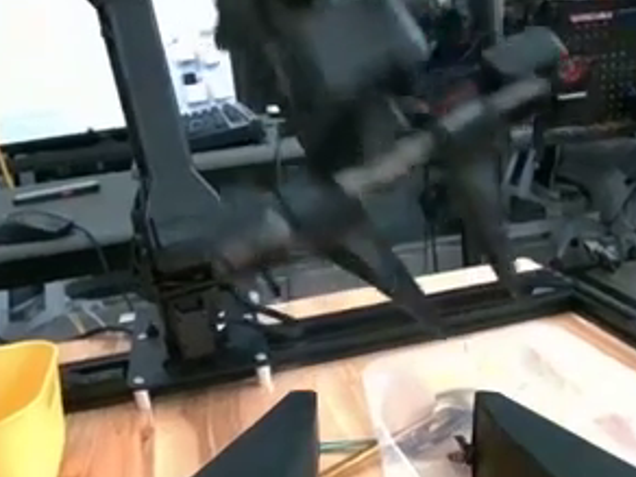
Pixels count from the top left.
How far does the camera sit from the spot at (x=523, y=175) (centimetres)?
348.4
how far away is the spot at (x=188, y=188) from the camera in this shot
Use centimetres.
59.4
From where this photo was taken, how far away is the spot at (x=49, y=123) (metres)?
3.079
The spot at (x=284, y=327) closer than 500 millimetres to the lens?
no
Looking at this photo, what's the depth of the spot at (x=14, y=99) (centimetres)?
300.5
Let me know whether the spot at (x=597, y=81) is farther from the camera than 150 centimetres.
yes
